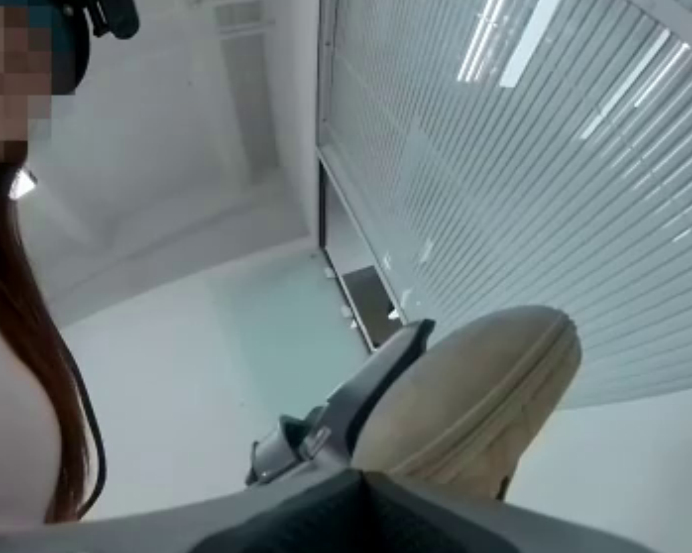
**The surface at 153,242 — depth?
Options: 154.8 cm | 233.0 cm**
233.0 cm

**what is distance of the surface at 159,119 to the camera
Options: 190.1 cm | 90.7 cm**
190.1 cm

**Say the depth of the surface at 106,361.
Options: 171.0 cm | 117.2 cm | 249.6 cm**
171.0 cm

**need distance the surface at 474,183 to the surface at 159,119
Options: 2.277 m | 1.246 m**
2.277 m

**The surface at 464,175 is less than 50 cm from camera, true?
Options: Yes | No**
No

